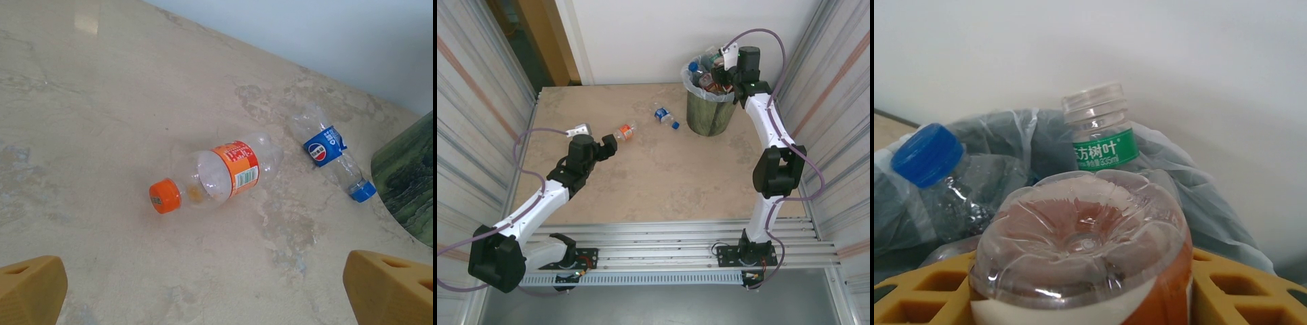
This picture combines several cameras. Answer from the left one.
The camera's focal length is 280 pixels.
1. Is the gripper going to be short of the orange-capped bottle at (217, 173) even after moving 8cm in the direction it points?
Yes.
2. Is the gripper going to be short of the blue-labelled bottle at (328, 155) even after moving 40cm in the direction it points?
No.
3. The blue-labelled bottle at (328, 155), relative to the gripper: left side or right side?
Right.
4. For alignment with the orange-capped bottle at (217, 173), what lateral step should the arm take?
Right: 1.5cm.
